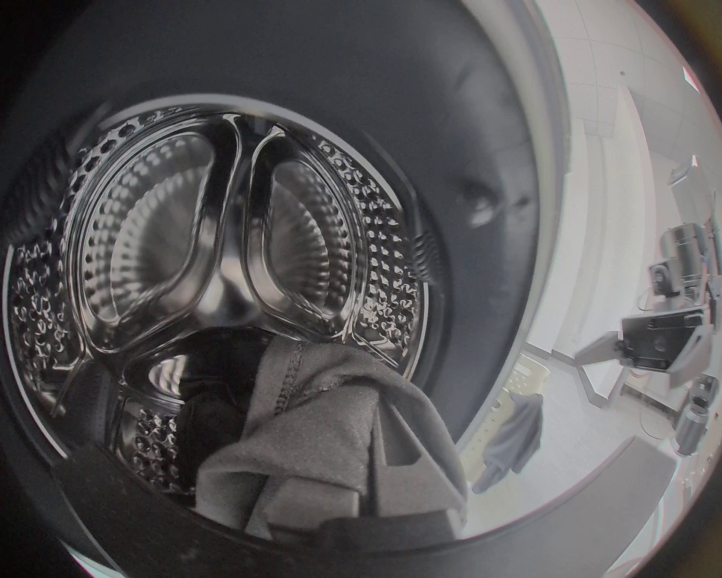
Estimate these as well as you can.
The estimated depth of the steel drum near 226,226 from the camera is 8.5 in.
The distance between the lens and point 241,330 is 10.6 in.
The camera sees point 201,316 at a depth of 8.6 in.
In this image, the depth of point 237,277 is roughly 9.4 in.
